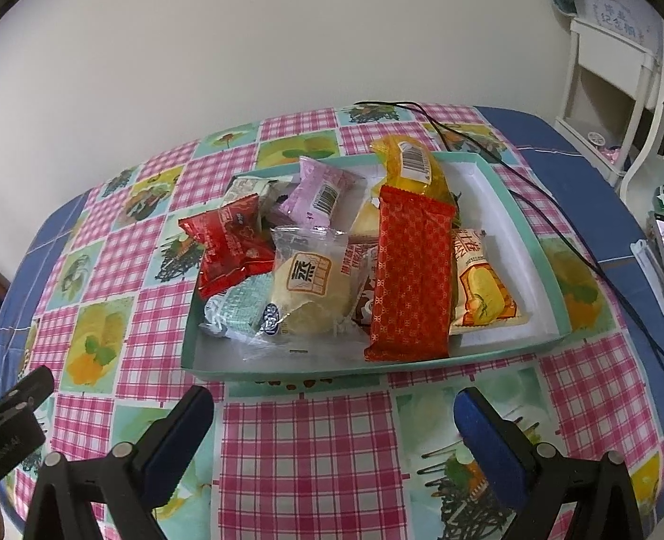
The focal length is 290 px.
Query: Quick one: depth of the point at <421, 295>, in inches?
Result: 7.1 inches.
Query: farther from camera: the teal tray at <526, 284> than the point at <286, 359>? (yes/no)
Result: Yes.
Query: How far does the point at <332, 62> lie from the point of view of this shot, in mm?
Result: 410 millimeters.
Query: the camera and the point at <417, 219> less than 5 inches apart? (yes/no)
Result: No.
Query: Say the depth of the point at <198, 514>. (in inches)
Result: 5.1 inches.
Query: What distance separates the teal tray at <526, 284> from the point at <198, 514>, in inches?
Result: 12.4 inches.
